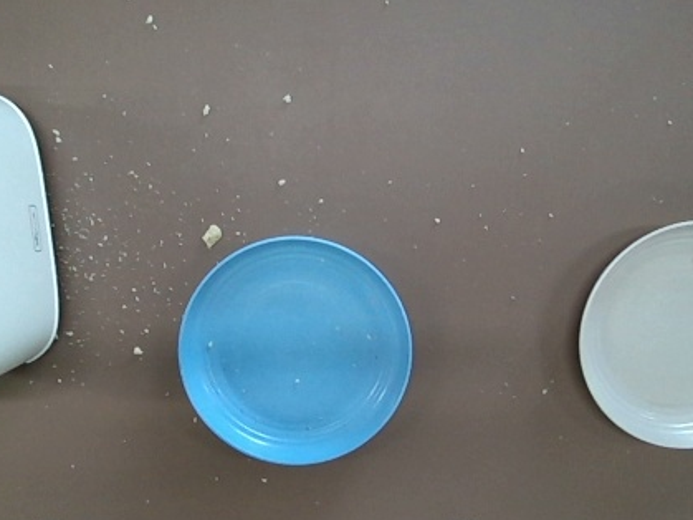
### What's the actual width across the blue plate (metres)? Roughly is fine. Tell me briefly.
Width-wise, the blue plate comes in at 0.20 metres.

